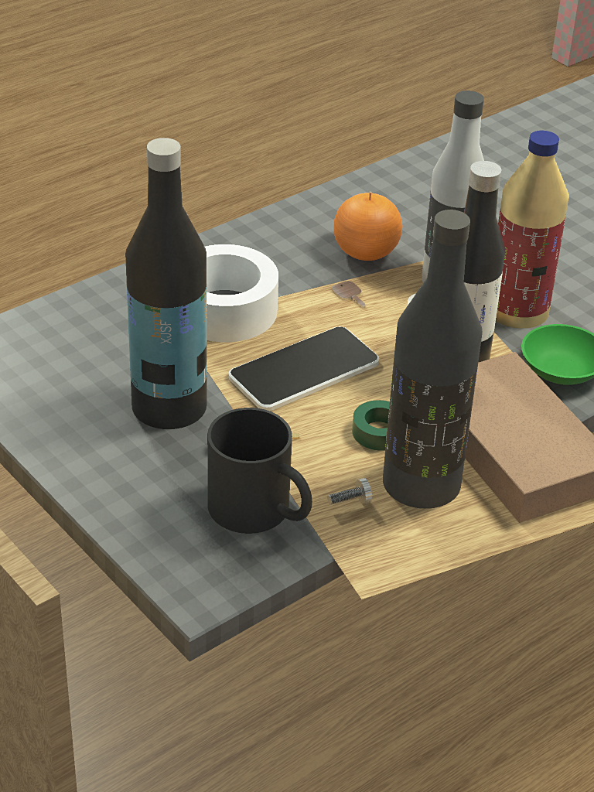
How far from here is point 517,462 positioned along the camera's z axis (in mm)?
1489

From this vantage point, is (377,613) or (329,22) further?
(329,22)

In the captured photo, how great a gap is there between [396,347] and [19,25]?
2605 mm

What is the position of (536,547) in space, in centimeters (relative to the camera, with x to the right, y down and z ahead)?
(37.4, 23.8, 246.0)

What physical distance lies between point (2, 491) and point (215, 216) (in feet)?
2.86

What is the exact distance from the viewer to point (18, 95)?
3.50 meters

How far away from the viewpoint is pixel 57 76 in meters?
3.57

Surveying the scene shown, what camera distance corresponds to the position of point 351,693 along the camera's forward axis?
87.53 inches

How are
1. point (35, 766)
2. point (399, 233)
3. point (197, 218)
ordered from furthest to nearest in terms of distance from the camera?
point (197, 218) > point (399, 233) > point (35, 766)

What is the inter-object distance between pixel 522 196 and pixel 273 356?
0.31m

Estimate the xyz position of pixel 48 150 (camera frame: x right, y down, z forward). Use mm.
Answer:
(-525, -518, 3322)

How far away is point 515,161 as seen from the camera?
1986 millimetres

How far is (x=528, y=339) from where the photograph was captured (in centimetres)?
166.1

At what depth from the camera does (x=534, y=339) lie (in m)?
1.67

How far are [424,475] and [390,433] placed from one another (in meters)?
0.05

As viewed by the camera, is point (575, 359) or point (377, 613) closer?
point (575, 359)

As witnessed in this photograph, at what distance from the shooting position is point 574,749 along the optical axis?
7.092 feet
